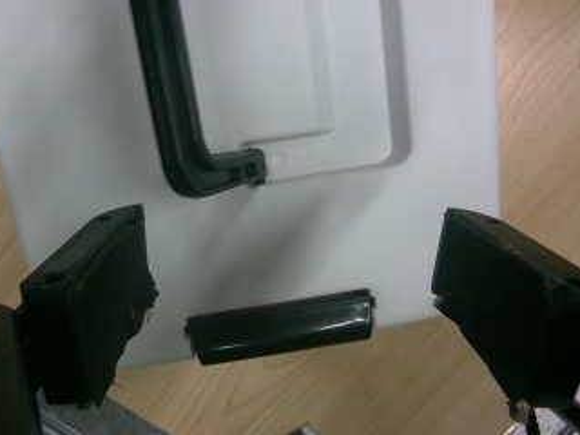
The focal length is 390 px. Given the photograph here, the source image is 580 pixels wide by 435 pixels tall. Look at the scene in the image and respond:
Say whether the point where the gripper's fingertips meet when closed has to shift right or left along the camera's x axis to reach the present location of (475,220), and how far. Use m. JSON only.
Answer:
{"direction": "right", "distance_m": 0.041}

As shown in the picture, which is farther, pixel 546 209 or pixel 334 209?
pixel 546 209

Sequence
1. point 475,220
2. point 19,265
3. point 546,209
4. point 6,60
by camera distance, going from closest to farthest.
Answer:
point 475,220
point 6,60
point 19,265
point 546,209

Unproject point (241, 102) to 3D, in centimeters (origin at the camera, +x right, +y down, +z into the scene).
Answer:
(-1.7, -4.0, 13.5)

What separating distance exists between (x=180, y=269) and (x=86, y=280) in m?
0.074

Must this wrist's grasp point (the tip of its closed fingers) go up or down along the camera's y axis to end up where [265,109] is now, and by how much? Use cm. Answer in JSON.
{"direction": "up", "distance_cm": 4.4}

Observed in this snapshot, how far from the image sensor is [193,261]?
0.461ft

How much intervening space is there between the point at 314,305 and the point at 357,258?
2.4cm

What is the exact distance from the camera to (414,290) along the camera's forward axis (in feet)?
0.498

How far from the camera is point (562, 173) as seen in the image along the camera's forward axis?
181 millimetres

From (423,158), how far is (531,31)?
0.255 feet

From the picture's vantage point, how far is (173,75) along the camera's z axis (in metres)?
0.091

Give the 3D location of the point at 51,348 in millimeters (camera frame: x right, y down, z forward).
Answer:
(-42, 23, 65)

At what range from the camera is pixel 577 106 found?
0.176 metres

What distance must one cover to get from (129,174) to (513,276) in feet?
0.379

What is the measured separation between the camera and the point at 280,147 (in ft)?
0.457

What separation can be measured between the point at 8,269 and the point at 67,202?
5.5cm

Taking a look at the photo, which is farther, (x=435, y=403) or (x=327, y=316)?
(x=435, y=403)

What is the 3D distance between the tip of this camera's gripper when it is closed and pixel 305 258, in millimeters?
34

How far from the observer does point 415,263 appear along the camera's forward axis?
15.0 centimetres

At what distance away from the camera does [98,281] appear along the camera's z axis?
7.1cm

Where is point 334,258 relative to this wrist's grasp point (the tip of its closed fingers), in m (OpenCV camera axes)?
(0.016, 0.008, 0.034)

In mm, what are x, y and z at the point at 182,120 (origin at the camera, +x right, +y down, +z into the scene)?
(-27, -24, 94)

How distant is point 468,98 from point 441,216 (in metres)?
0.042

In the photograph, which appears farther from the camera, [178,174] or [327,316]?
[327,316]

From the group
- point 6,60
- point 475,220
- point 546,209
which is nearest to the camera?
point 475,220

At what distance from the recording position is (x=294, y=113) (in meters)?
0.138
